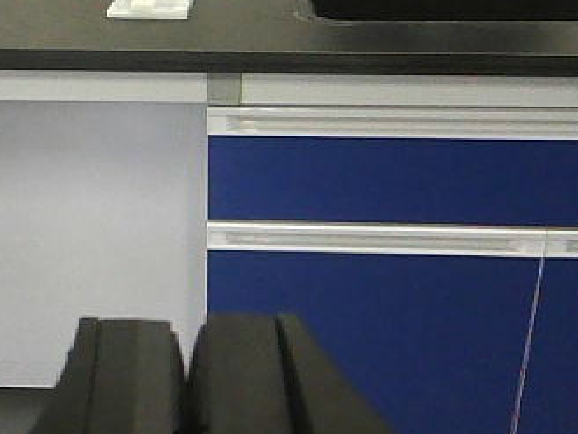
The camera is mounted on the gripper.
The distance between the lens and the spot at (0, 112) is 52 inches.
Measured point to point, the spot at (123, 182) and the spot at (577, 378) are 28 inches apart.
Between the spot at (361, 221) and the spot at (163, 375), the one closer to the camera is the spot at (163, 375).
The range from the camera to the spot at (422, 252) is 41 inches.
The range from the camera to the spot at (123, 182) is 54 inches.
